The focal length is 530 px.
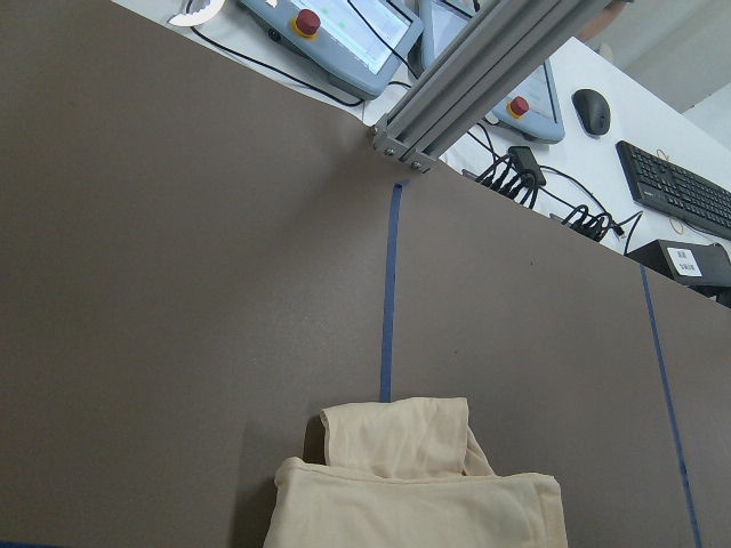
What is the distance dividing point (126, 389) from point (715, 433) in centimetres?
66.7

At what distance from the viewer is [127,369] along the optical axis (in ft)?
1.079

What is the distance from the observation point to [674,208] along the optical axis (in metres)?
1.041

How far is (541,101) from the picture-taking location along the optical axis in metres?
0.911

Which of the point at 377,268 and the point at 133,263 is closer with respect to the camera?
the point at 133,263

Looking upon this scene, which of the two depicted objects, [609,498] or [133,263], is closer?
[133,263]

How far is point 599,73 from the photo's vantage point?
116.7 centimetres

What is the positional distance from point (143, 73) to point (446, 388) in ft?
1.173

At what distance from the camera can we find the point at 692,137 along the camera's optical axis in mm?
1303

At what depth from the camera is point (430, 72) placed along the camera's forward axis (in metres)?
0.461

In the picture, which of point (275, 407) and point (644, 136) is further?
point (644, 136)

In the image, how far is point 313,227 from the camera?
448mm

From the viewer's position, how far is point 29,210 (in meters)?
0.336

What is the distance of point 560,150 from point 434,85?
552 mm

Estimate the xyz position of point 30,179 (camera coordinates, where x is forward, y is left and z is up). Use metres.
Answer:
(0.344, 0.218, 0.063)

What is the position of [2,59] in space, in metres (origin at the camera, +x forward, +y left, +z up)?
(0.366, 0.252, 0.151)

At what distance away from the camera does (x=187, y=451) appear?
32.8cm

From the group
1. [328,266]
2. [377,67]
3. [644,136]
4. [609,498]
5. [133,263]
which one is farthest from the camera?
[644,136]

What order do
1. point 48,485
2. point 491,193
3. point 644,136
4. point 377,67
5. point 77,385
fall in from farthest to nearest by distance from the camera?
1. point 644,136
2. point 377,67
3. point 491,193
4. point 77,385
5. point 48,485

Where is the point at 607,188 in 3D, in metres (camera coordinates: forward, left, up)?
(0.960, -0.435, 0.159)

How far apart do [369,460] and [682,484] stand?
0.400 m

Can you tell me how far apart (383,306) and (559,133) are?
598 mm

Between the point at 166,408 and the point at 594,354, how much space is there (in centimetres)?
45.0
